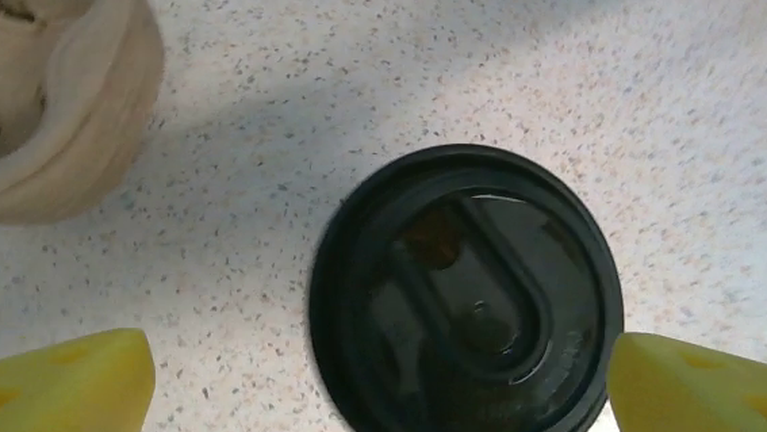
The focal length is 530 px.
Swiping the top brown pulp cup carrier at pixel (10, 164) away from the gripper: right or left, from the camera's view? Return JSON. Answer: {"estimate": "left"}
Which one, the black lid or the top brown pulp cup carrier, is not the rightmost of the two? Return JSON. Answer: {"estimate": "the top brown pulp cup carrier"}
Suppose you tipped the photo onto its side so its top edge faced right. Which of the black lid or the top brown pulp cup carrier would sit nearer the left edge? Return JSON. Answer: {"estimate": "the black lid"}
